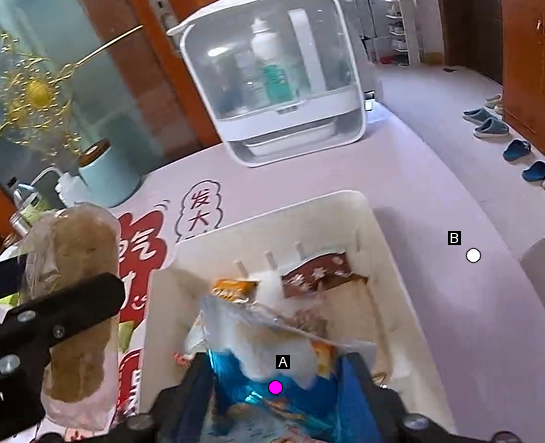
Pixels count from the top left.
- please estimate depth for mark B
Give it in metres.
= 0.325
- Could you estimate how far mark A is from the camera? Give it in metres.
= 0.105
